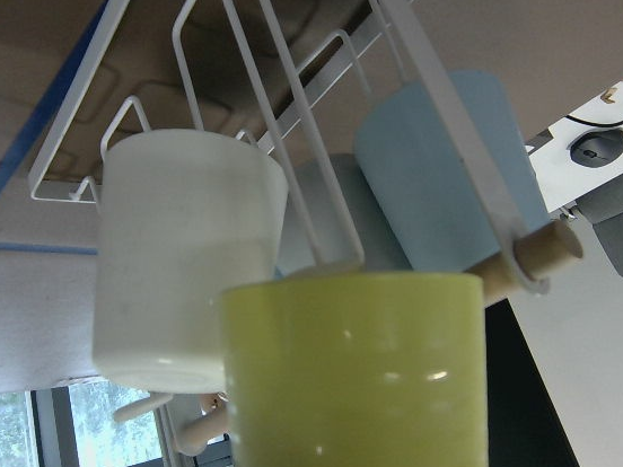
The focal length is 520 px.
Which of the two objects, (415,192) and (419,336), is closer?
(419,336)

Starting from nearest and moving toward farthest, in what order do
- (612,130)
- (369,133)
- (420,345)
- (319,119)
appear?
(420,345)
(369,133)
(319,119)
(612,130)

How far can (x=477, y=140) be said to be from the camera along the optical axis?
171mm

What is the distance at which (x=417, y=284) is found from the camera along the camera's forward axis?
0.294ft

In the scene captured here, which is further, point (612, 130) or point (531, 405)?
point (612, 130)

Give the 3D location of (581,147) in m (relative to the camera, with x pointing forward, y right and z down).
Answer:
(0.811, 0.422, -0.135)

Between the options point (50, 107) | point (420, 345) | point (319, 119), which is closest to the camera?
point (420, 345)

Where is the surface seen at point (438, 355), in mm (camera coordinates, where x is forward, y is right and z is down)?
(91, 22, 21)

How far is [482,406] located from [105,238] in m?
0.141

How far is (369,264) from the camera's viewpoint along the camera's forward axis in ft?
0.778

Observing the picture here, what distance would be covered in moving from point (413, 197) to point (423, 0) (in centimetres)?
13.6

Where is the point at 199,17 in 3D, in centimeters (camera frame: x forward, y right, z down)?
(24.9, -5.4, -10.3)

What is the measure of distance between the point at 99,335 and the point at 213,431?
0.425ft

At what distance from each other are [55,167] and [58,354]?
38.5 centimetres

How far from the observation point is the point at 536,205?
20.7 cm

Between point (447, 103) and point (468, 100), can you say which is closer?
point (447, 103)

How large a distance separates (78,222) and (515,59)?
334mm

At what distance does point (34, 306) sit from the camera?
0.481 meters

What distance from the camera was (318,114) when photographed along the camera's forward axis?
353 mm

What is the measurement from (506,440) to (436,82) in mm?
528

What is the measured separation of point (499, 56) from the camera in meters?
0.361

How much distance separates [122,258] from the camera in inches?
6.93

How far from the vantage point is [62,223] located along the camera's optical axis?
0.372m
